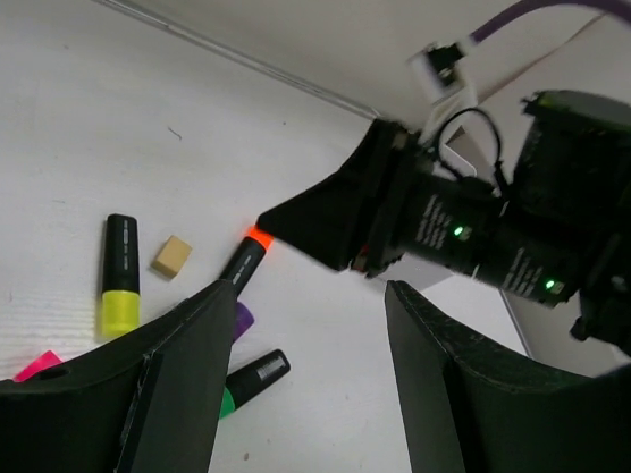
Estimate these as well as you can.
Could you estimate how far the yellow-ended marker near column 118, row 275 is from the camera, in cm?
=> 34.2 centimetres.
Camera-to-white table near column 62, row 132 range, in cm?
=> 39.1 centimetres.
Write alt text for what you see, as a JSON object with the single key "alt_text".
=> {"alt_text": "Black markers with coloured ends and a small beige block on a white table, seen past a gripper's black fingers, with a black robot arm at the right."}
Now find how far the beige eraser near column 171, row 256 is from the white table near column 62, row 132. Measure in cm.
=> 14.6 centimetres.
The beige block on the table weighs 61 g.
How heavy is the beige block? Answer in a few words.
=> 61 g
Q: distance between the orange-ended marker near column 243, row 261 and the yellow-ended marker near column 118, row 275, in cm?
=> 12.0 centimetres.
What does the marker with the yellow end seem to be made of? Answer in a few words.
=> Plastic
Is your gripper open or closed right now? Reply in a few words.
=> Open
